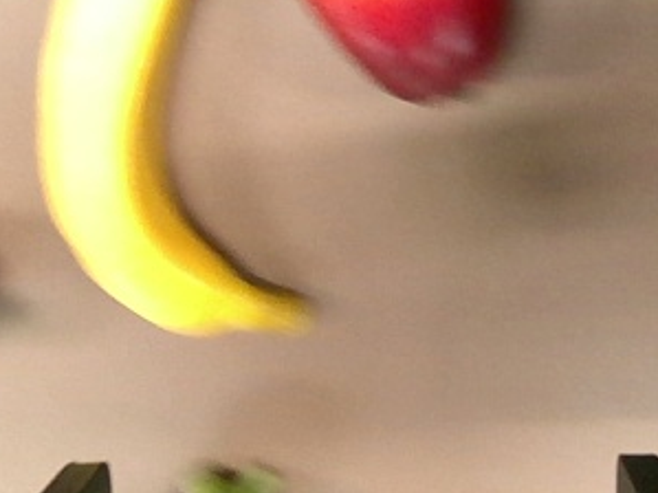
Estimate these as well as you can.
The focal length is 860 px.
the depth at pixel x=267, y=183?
About 0.359 m.
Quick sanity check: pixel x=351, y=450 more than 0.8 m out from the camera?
no
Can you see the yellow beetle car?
no
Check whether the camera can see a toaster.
no
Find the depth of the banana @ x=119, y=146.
It's about 0.329 m away.
